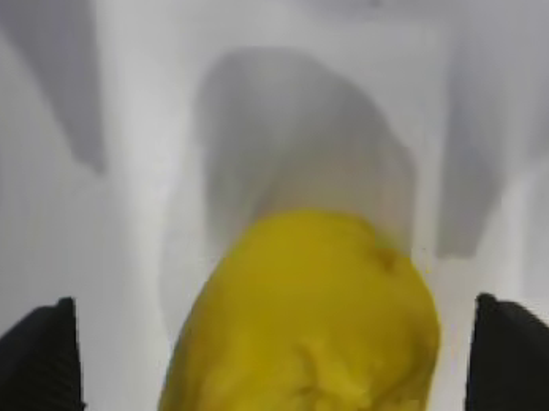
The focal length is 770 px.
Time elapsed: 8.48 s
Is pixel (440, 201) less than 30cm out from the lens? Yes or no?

yes

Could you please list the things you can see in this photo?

I can see a rounded yellow object, a pale surface with grey shadows, and two dark gripper fingertips at the edges.

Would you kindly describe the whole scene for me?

This is a blurry close-up of a rounded yellow object that looks like a fruit, resting against a pale surface. Soft grey shadows fall across the surface, and dark gripper fingertips show at the lower left and right edges.

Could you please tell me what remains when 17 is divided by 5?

A remainder of 2.

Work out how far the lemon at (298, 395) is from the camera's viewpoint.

about 11.5cm

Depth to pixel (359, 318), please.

about 11.7cm

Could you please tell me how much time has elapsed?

The time elapsed is 8.48 seconds.

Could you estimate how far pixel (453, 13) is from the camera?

about 13.2cm

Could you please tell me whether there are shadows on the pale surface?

Yes, there are.

